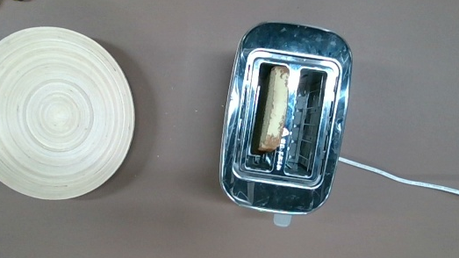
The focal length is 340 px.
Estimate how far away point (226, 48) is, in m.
0.610
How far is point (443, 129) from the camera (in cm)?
61.0
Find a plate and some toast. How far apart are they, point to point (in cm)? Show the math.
Plate: at (51, 112), depth ≈ 61.7 cm
Toast: at (275, 107), depth ≈ 40.0 cm
Gap in the image plane ≈ 37.9 cm
Depth gap = 61.7 - 40.0 = 21.7 cm
Distance = √(gap in the image plane² + depth gap²) = √(37.9² + 21.7²) = 43.7 cm
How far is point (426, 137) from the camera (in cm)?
61.2
